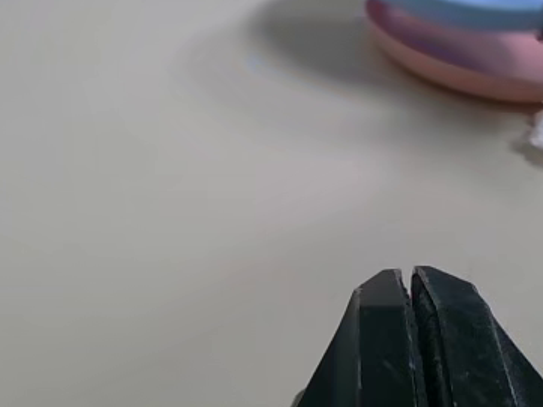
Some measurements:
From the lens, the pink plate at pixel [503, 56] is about 402 mm away.
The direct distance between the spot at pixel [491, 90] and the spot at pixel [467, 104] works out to 16 mm.
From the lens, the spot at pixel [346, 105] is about 349 mm away.
